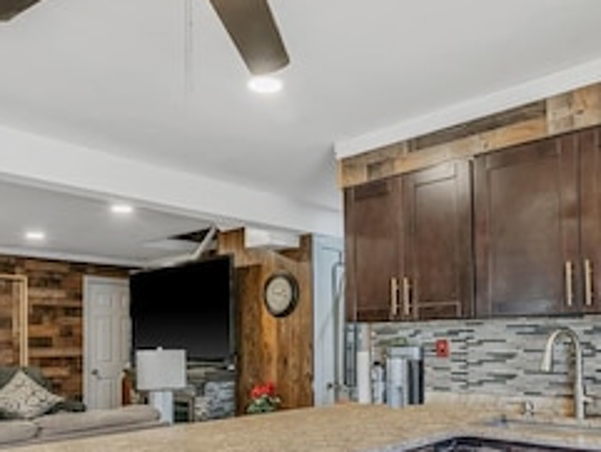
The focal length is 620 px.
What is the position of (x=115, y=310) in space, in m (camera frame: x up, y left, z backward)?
(-1.23, 2.53, -8.43)

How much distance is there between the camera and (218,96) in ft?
10.3

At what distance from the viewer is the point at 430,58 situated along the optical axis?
2771mm

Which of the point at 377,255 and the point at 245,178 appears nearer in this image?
the point at 377,255

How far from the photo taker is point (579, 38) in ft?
8.57

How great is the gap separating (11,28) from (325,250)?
12.3ft

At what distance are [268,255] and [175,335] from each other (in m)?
1.51

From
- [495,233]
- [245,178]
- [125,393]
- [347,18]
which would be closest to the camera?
[347,18]

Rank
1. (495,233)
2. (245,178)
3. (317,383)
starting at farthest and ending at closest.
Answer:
(317,383)
(245,178)
(495,233)

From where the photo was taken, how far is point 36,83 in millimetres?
2942

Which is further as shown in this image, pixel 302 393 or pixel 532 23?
pixel 302 393

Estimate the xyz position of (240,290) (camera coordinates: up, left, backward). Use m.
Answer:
(-0.72, 0.61, -6.34)

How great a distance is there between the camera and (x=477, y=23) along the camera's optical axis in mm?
2490

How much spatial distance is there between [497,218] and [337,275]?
10.2ft

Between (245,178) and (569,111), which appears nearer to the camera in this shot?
(569,111)

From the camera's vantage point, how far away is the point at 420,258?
3231mm

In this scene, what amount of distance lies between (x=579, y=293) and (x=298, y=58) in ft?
5.14

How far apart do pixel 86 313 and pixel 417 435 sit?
263 inches

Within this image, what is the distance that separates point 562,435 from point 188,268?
4.99 meters

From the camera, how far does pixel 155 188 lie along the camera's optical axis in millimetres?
4147

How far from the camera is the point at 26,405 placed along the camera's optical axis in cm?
621

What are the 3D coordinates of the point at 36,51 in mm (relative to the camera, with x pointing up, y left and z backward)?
(670, 1061, -2644)

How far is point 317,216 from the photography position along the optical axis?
18.2ft
